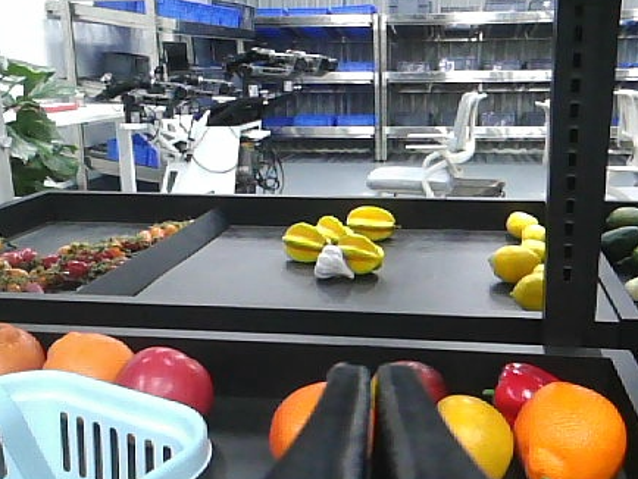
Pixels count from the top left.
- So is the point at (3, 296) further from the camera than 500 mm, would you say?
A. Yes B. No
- A
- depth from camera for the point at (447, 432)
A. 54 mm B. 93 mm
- B
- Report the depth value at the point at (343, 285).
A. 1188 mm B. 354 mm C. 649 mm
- A
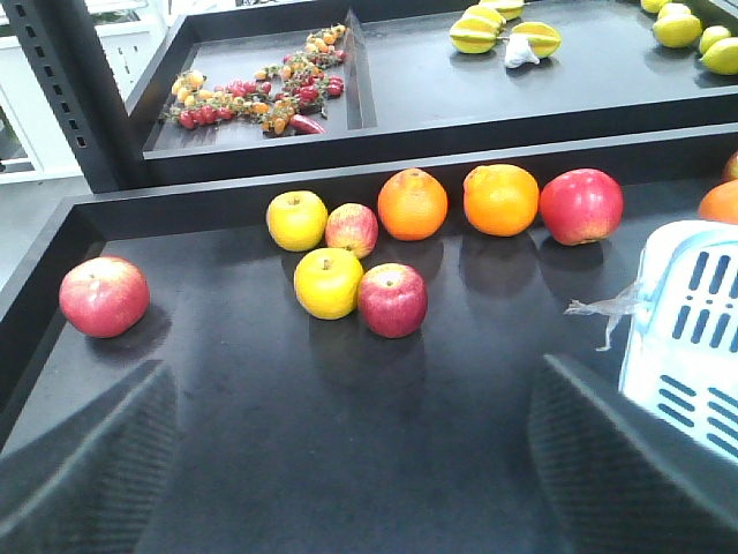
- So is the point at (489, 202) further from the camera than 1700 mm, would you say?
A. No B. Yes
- A
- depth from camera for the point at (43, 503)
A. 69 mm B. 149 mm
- A
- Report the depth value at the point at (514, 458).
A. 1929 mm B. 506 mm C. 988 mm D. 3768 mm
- B
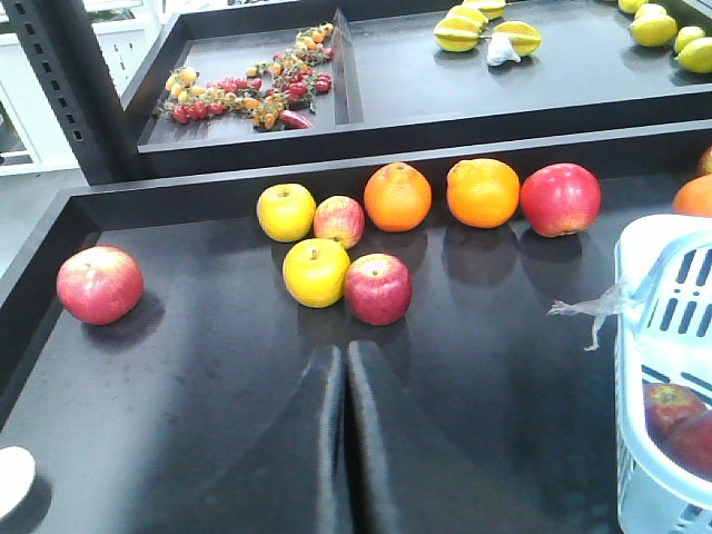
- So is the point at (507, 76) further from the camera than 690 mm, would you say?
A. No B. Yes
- B
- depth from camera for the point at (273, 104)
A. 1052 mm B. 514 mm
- A
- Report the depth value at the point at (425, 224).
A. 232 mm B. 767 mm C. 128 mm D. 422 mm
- B
